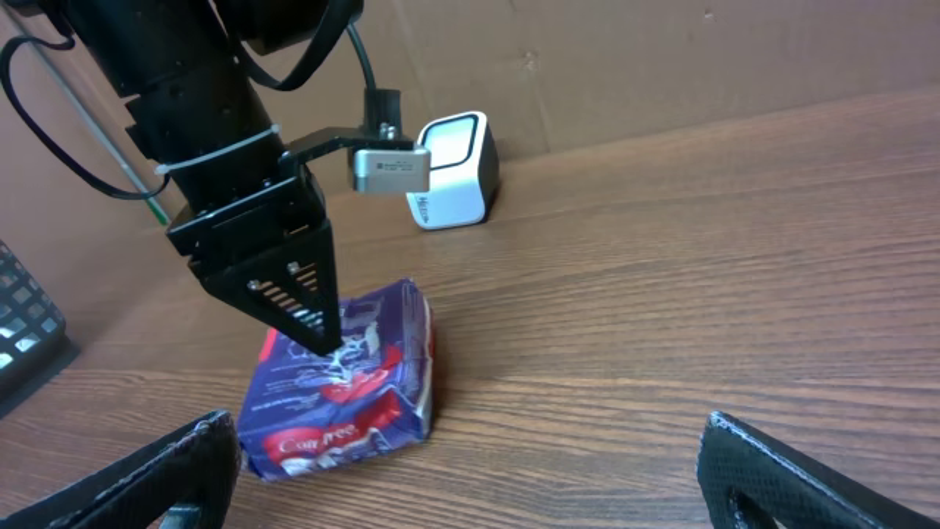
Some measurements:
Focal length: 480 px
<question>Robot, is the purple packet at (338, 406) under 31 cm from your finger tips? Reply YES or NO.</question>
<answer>YES</answer>
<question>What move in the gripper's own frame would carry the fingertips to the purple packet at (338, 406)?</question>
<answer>left by 7.7 cm, down by 12.4 cm and forward by 15.0 cm</answer>
